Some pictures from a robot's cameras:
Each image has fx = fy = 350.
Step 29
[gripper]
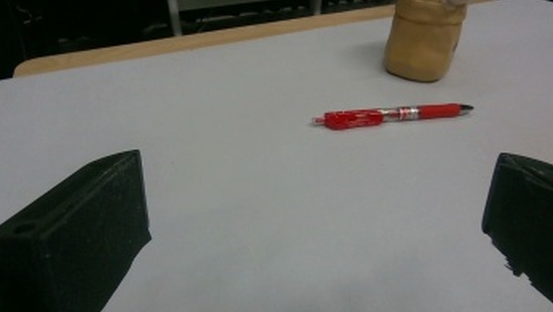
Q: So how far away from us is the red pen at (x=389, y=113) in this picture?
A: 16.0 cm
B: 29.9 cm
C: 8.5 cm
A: B
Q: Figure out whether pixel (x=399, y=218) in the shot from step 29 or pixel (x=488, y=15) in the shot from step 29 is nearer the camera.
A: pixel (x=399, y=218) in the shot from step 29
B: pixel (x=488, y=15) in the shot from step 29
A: A
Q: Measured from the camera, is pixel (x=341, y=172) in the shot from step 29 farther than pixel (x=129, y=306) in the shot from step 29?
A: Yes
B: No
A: A
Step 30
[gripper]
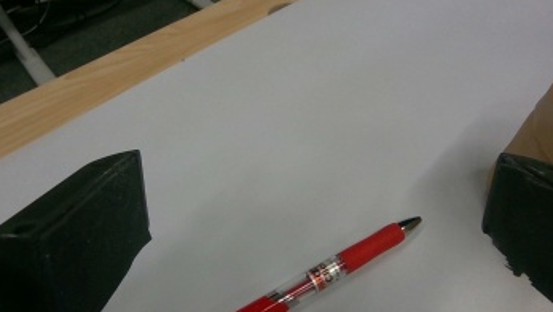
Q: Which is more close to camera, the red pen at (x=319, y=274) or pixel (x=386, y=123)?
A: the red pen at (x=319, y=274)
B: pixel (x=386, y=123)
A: A
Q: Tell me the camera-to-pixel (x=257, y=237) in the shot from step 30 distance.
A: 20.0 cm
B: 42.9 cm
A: A
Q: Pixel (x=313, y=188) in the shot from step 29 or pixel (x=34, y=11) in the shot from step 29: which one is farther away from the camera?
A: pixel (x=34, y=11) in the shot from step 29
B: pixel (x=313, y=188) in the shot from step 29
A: A
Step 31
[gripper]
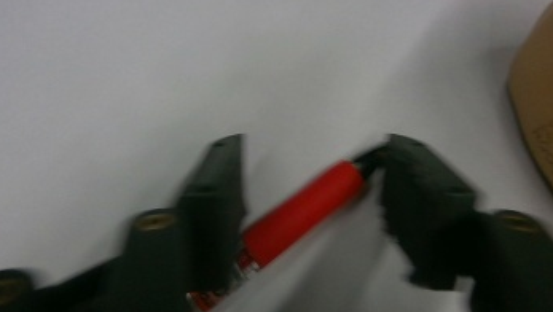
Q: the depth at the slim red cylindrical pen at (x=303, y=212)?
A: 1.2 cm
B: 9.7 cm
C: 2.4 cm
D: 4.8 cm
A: B
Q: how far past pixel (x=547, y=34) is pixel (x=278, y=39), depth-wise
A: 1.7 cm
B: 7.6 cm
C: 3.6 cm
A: C
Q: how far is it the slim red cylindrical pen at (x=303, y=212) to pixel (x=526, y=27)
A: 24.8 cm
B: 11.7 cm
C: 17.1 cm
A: B
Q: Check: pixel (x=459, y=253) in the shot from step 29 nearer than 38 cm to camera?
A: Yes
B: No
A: A
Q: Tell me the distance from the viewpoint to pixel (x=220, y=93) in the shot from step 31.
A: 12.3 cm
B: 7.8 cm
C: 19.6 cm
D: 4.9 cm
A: A
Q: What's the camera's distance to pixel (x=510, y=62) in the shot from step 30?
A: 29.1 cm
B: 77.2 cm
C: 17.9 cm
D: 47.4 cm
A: A
